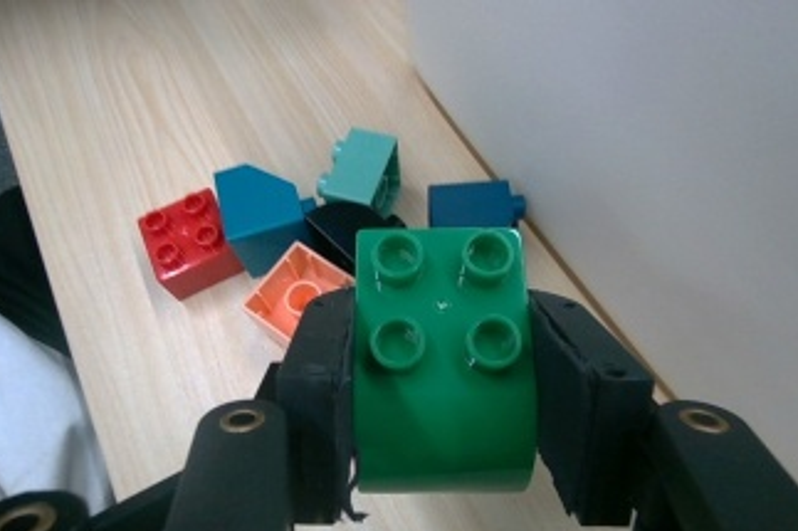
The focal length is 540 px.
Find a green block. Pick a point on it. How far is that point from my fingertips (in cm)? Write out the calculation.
Where the fingertips would meet: at (434, 327), depth ~ 11.2 cm
Green block: at (445, 401), depth ~ 9.0 cm
Ahead = object depth - fingertip depth = 9.0 - 11.2 = -2.2 cm
Right of the fingertips ~ 0.0 cm
Down from the fingertips ~ 1.1 cm
Straight-line distance = sqrt(ahead**2 + right**2 + down**2) = sqrt((-2.2)**2 + 0.0**2 + 1.1**2) = 2.5 cm
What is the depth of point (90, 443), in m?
0.222
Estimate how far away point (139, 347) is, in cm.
20.8
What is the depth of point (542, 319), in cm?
9.0
